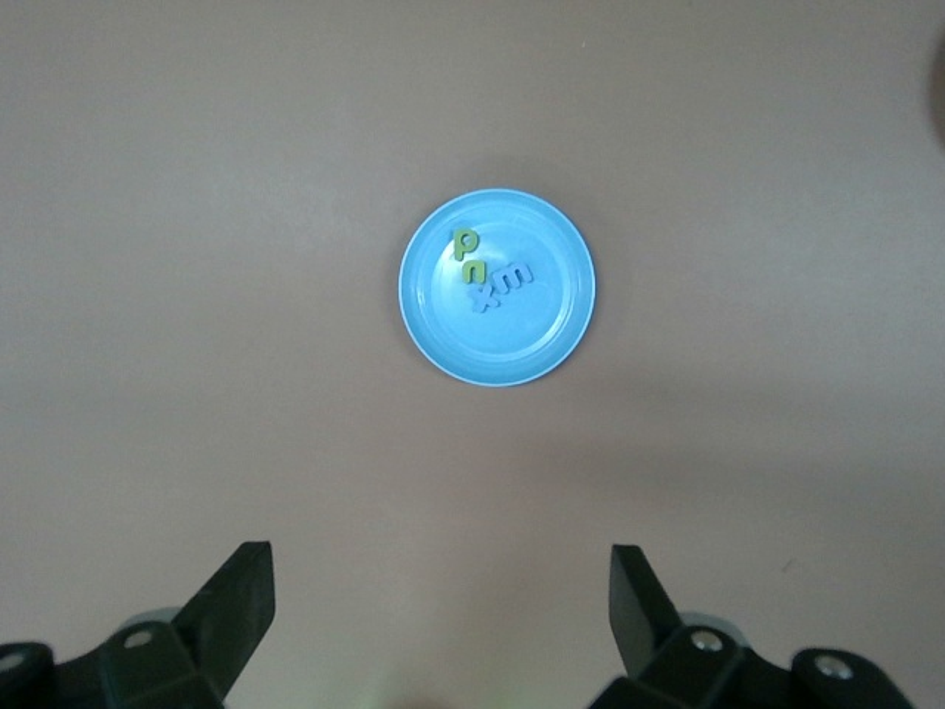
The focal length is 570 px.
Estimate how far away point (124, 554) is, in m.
0.659
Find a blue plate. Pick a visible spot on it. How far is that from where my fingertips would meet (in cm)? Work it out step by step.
Where the fingertips would meet: at (441, 577), depth: about 16.4 cm
Blue plate: at (496, 269), depth: about 59.9 cm
Ahead = object depth - fingertip depth = 59.9 - 16.4 = 43.5 cm
Right of the fingertips: about 3.1 cm
Down from the fingertips: about -15.8 cm
Straight-line distance = sqrt(ahead^2 + right^2 + down^2) = sqrt(43.5^2 + 3.1^2 + (-15.8)^2) = 46.4 cm
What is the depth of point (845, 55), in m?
0.565
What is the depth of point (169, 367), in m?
0.629
